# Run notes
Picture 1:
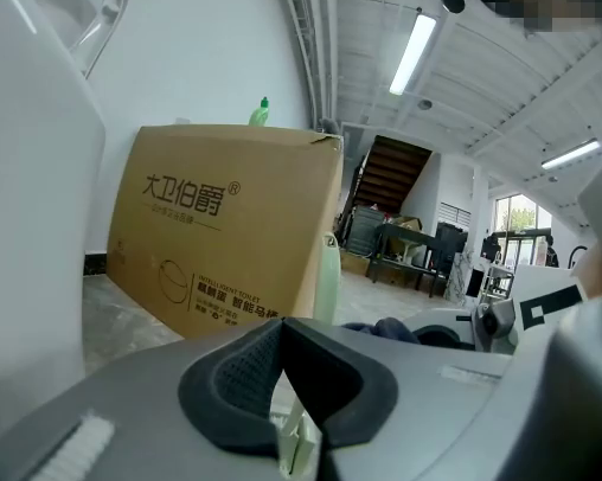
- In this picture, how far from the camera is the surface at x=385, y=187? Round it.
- about 410 cm
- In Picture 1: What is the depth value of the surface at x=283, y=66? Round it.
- about 138 cm
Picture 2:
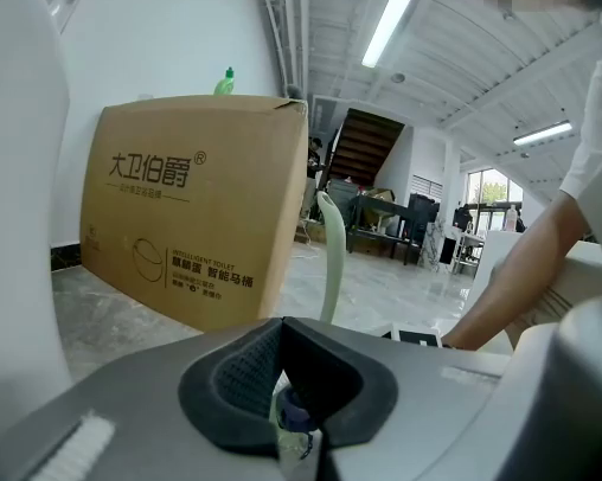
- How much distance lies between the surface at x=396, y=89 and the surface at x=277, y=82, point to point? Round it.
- about 199 cm
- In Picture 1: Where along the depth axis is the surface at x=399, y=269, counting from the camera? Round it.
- about 267 cm
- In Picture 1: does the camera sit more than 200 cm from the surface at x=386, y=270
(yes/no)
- yes
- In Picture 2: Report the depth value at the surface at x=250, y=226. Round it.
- about 40 cm
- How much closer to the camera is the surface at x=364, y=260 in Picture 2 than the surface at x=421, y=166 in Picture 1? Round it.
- 108 cm
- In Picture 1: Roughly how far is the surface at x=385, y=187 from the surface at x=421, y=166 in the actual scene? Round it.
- about 97 cm
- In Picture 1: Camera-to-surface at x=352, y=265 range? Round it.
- about 287 cm
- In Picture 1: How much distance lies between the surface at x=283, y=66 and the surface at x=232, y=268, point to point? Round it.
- about 210 cm
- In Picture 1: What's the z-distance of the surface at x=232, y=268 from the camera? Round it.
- about 42 cm
